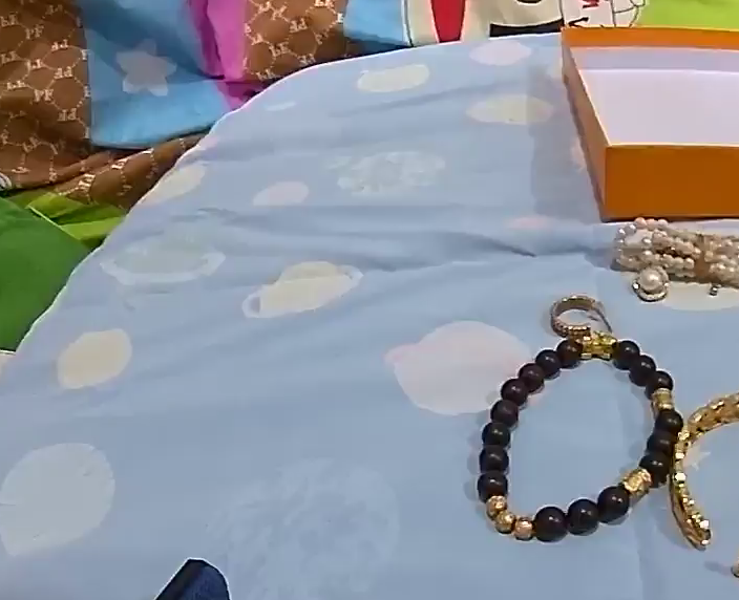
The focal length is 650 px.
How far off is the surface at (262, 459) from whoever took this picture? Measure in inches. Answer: Somewhere near 7.3 in.
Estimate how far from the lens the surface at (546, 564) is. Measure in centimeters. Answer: About 13.8 cm.
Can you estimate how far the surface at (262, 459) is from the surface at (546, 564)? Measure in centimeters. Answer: Roughly 8.7 cm.
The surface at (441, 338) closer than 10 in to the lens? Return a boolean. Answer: True
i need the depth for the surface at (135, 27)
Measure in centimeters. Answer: About 56.5 cm from the camera.
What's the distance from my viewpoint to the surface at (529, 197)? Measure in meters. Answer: The surface at (529, 197) sits about 0.269 m away.
